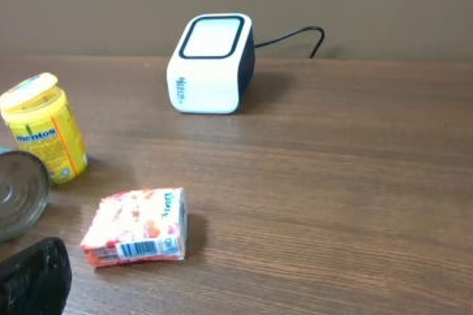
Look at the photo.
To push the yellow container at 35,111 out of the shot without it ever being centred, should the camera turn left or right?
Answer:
right
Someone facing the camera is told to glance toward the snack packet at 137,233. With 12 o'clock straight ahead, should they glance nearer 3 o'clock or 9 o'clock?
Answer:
3 o'clock
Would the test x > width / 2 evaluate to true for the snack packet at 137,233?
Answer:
no
